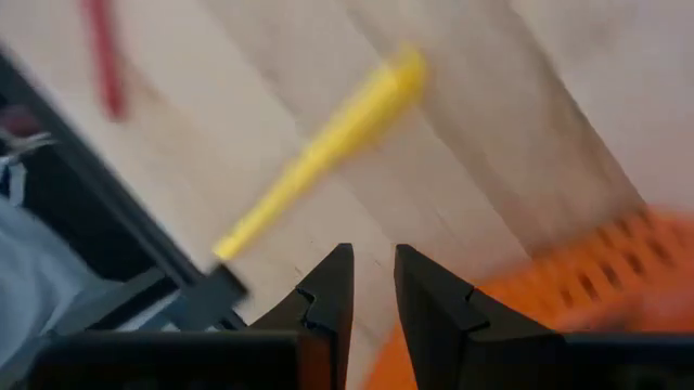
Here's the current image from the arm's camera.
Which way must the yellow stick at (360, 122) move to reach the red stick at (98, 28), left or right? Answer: left
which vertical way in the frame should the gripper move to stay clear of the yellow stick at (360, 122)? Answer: down
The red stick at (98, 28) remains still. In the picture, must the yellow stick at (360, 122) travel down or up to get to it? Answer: up
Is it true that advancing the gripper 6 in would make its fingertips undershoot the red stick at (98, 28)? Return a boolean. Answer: False
